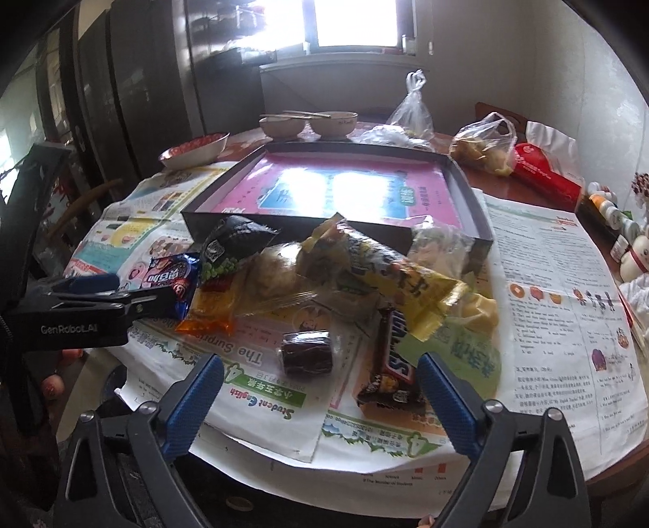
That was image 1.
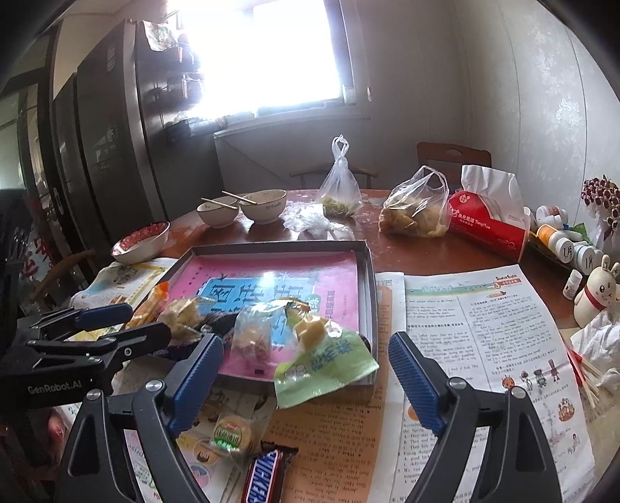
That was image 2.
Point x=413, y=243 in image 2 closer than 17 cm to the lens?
no
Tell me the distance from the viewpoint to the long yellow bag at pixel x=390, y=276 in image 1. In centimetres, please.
13.3
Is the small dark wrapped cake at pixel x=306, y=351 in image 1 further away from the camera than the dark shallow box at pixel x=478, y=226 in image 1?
no
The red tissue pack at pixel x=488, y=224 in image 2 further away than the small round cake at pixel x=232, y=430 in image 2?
yes
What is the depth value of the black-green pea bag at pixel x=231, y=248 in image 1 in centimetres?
16.7
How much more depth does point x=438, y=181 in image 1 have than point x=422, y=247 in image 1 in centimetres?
13.9
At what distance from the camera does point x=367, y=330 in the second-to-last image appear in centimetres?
15.3
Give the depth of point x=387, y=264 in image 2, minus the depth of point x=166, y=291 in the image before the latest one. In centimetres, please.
21.2
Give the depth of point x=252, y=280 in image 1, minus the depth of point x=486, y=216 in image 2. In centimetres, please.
-16.6
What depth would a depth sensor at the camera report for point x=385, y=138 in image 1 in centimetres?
39.3
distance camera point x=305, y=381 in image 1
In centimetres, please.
14.6
